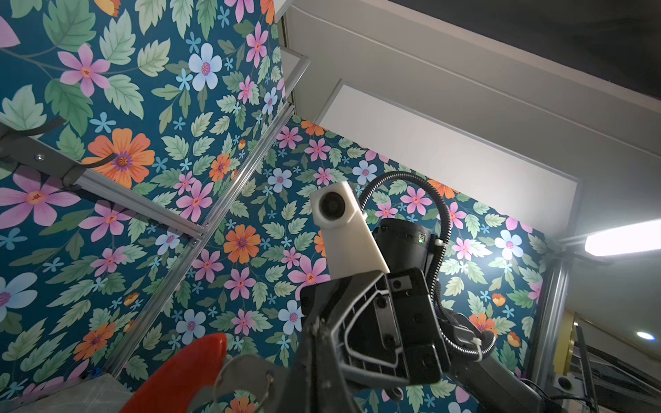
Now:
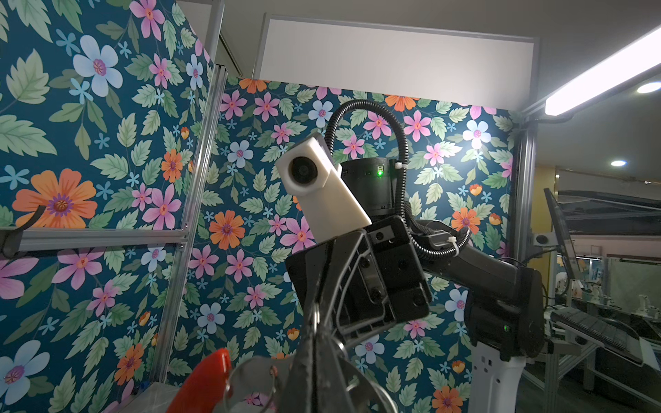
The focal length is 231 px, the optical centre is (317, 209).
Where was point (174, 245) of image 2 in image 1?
[188, 238]
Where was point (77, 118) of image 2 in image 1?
[171, 98]
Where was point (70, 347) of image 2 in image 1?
[57, 296]
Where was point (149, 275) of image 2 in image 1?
[155, 257]
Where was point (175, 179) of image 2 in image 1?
[217, 179]
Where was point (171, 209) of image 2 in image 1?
[201, 204]
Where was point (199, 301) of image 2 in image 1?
[187, 304]
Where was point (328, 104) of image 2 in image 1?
[373, 167]
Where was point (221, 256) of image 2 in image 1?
[226, 266]
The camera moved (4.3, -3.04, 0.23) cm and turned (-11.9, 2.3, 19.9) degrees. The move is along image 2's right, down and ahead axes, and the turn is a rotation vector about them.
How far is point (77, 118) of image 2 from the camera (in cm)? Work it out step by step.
In image 1: (171, 98)
Lens distortion: small, but non-square pixels can throw off triangulation
Depth: about 40.1 cm
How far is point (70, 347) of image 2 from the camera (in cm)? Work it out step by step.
In image 1: (57, 296)
Lens distortion: small, but non-square pixels can throw off triangulation
Depth: about 45.2 cm
